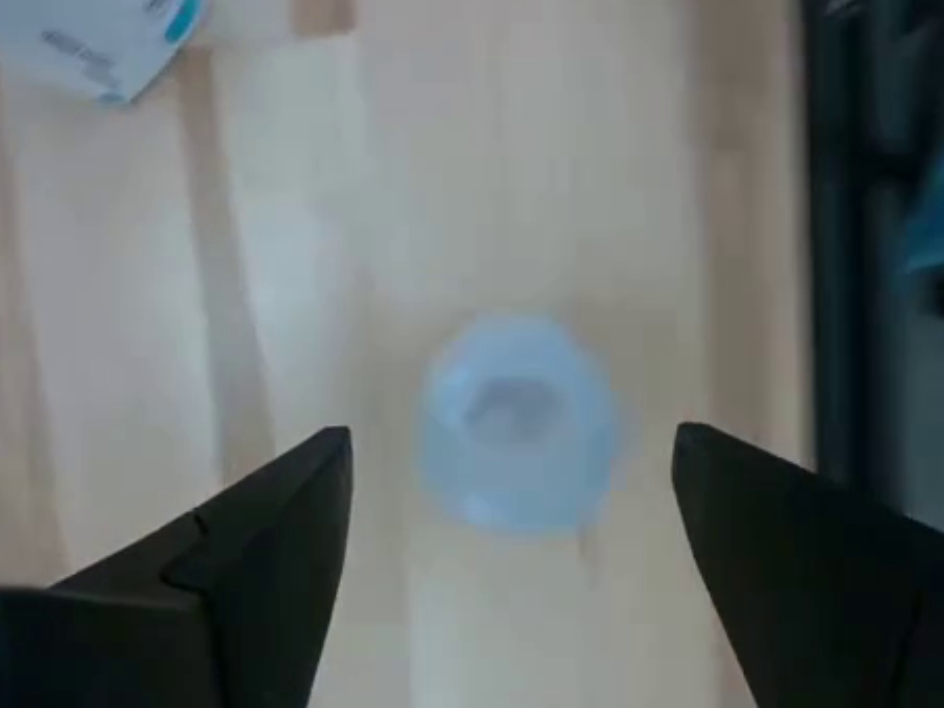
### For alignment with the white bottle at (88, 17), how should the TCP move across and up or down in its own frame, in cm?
You'd move 7.7 centimeters left and 6.9 centimeters up.

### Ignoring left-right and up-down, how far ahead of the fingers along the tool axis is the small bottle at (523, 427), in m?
Roughly 0.048 meters ahead of the tips.

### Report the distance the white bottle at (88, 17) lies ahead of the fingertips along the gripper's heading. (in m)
0.041 meters along the approach axis.

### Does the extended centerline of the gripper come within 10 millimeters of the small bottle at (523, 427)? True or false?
False

